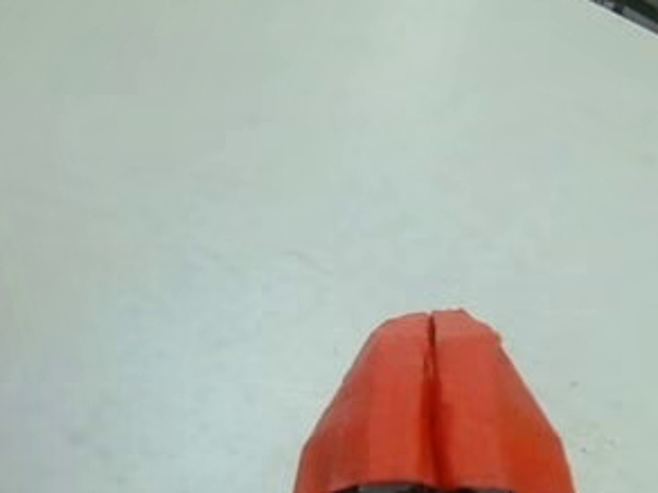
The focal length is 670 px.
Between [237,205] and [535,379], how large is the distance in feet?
0.422

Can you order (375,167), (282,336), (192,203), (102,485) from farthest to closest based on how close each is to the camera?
(375,167) → (192,203) → (282,336) → (102,485)

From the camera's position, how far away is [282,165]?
295mm

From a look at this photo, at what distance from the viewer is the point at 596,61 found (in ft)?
1.474

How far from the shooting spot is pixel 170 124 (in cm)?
30.2

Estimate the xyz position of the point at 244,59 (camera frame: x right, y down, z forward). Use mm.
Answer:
(-38, -87, 357)

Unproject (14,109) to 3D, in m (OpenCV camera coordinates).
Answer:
(-0.118, -0.049, 0.291)

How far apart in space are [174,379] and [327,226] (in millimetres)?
94

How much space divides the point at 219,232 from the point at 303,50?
15.4 cm

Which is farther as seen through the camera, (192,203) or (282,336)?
(192,203)

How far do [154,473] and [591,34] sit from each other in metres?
0.434

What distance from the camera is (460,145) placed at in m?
0.336

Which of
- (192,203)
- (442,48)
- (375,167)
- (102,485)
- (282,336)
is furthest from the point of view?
(442,48)

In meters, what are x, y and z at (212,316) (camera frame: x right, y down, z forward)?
(-0.037, 0.023, 0.224)

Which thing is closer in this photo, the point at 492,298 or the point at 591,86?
the point at 492,298

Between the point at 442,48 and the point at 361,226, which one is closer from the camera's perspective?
the point at 361,226

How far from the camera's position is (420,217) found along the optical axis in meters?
0.285

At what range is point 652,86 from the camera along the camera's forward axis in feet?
1.444

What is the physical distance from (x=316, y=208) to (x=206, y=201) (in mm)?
41

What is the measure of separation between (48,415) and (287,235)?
10.8 cm

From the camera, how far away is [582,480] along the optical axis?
19.4cm

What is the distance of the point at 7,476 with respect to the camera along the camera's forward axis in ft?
0.564

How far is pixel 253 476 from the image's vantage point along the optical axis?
18.1cm
